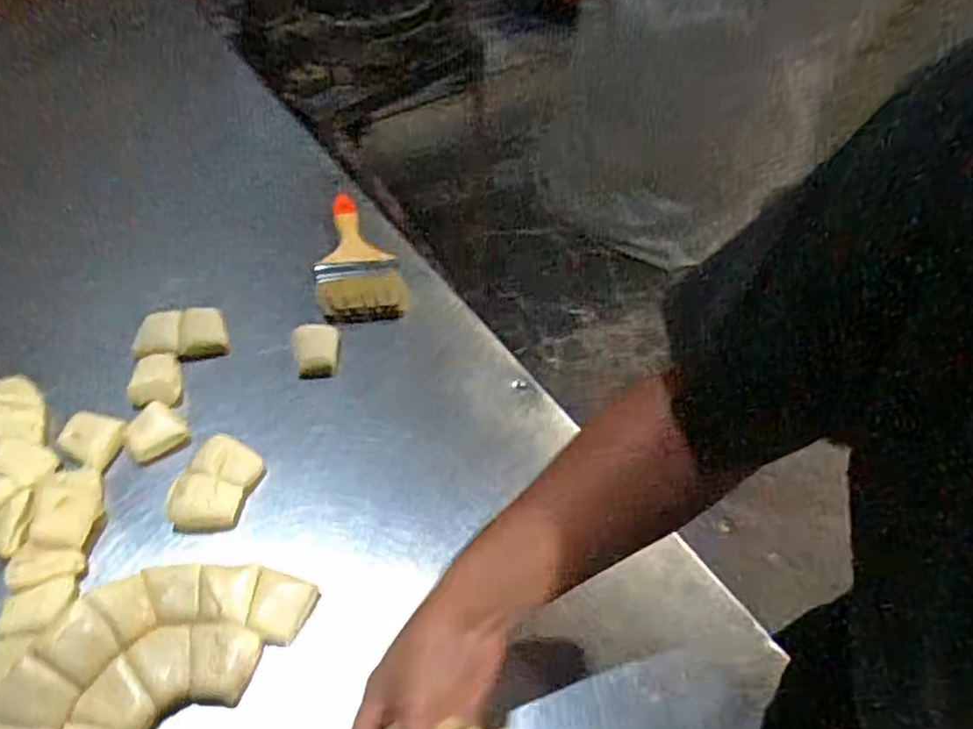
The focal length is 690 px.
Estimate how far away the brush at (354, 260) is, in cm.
79.8
